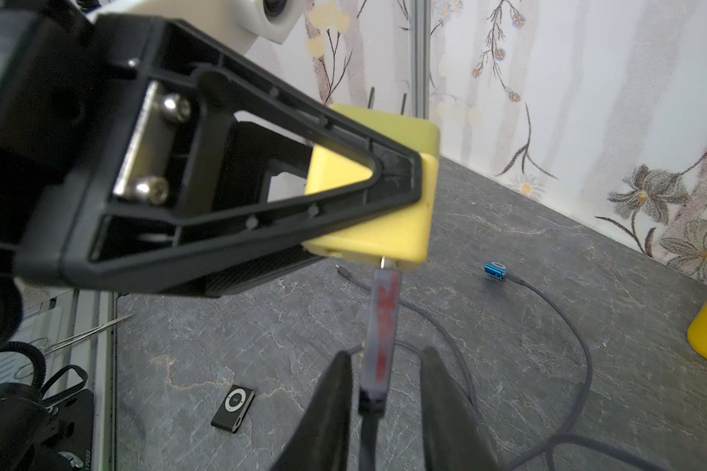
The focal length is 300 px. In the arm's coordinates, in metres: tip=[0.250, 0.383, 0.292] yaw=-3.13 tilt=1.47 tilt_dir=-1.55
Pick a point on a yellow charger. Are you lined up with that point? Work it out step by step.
Yellow charger: pixel (377, 227)
Going straight down, the gripper lands at: (382, 369)
Error right in the image: about 0.002 m
Error up in the image: about 0.014 m
Image right, in the arm's axes = (cos(yaw), sin(yaw)) = (cos(-3.13), sin(-3.13)) = (-1.000, -0.012)
Image up, in the arm's axes = (-sin(yaw), cos(yaw)) = (0.012, -1.000)
Move = error right * image right + error up * image up = 0.002 * (-1.000, -0.012) + 0.014 * (0.012, -1.000) = (-0.002, -0.014) m
New position = tip + move = (0.250, 0.383) + (-0.002, -0.014) = (0.248, 0.369) m
Length of the move = sqrt((-0.002)^2 + (-0.014)^2) = 0.014 m
Lined up (within 0.02 m)? 0.014 < 0.02, so yes
